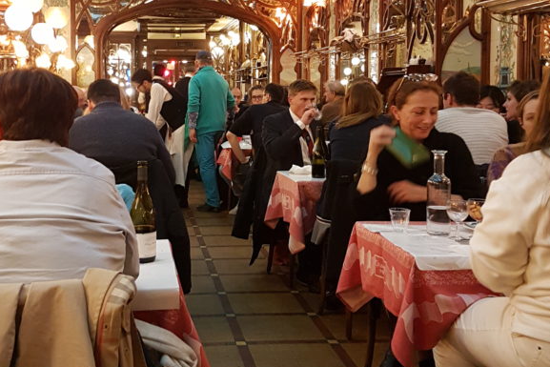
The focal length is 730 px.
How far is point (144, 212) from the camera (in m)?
2.059
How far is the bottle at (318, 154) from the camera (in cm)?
419.0
